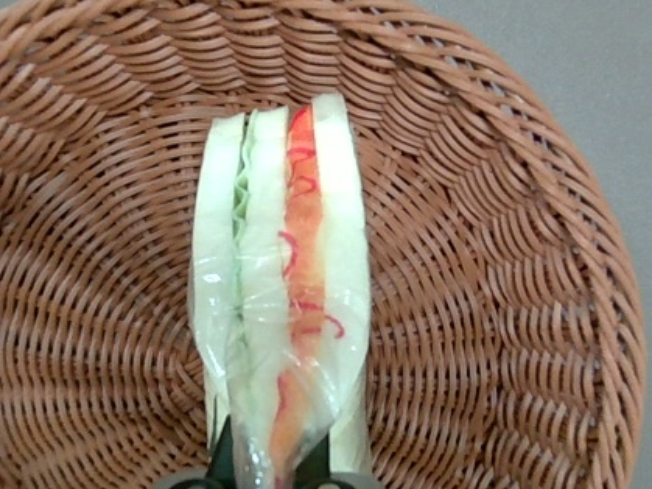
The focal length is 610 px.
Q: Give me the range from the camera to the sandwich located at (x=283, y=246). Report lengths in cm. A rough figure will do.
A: 17 cm
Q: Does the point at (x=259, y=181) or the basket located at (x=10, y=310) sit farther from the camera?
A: the basket located at (x=10, y=310)
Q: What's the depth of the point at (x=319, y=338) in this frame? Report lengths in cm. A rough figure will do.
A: 15 cm
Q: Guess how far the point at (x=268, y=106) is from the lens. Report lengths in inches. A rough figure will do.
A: 9 in
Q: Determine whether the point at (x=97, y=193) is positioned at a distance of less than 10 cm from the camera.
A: no
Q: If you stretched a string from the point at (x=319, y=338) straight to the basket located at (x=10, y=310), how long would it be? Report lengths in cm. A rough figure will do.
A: 16 cm
